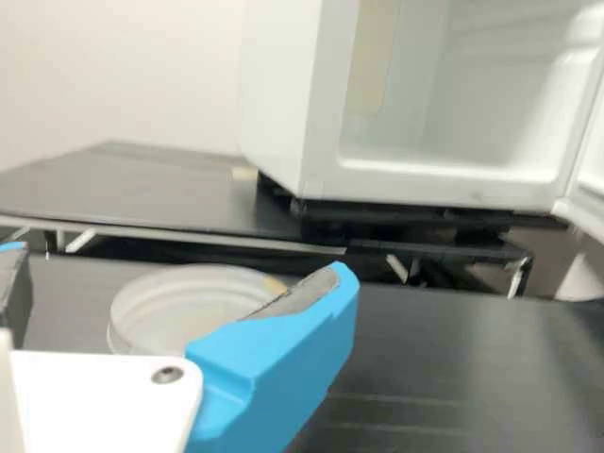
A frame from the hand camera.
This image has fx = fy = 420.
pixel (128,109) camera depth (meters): 0.998
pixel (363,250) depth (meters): 0.414
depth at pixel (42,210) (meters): 0.402
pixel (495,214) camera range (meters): 0.460
